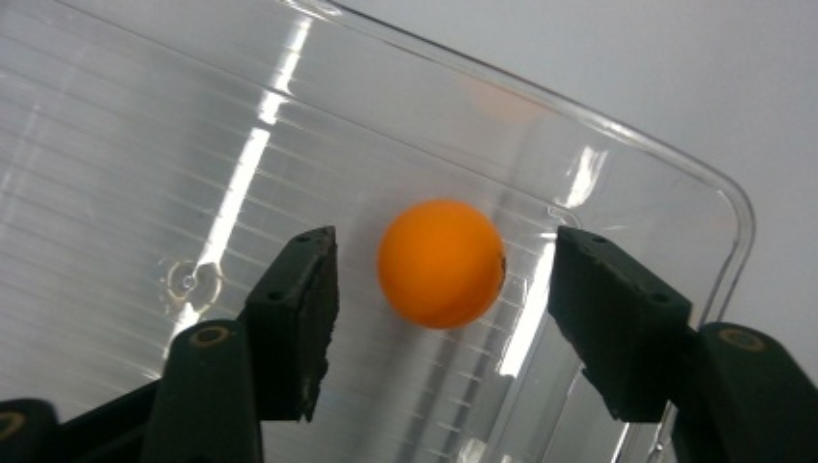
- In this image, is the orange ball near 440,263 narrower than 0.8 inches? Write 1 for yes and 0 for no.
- 0
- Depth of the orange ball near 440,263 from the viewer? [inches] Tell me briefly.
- 4.7 inches or so.
